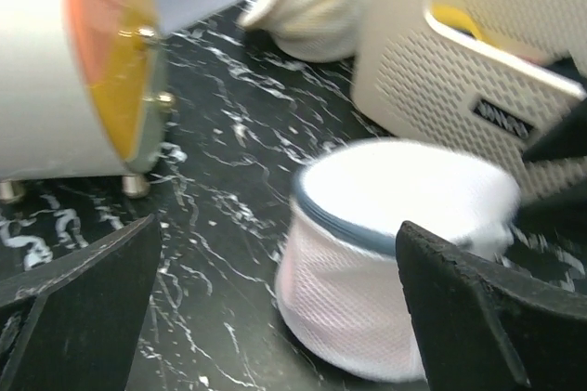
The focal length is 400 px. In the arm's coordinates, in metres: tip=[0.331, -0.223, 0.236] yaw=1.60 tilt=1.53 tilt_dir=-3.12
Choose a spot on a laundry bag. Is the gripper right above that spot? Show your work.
Laundry bag: at (383, 182)
Where the gripper would land: (261, 371)
Error right in the image ~ 0.078 m
Error up in the image ~ 0.094 m
Image right, in the arm's axes = (cos(yaw), sin(yaw)) = (cos(1.60), sin(1.60)) = (-0.029, 1.000)
Image up, in the arm's axes = (-sin(yaw), cos(yaw)) = (-1.000, -0.029)
Move = error right * image right + error up * image up = 0.078 * (-0.029, 1.000) + 0.094 * (-1.000, -0.029) = (-0.096, 0.075) m
Goal = tip + move = (0.331, -0.223) + (-0.096, 0.075) = (0.235, -0.148) m
Distance to move = sqrt((-0.096)**2 + 0.075**2) = 0.122 m
Lined up (within 0.02 m)? 0.122 >= 0.02, so no
